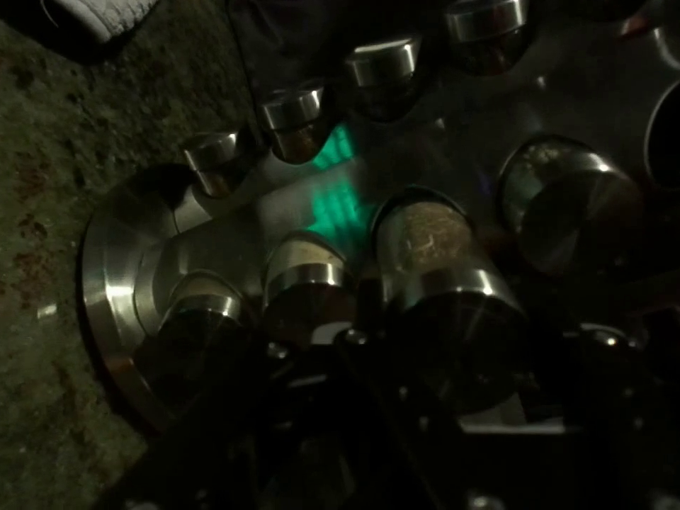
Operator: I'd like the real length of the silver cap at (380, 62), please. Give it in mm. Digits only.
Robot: 38
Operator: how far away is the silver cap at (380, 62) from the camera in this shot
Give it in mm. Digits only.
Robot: 273
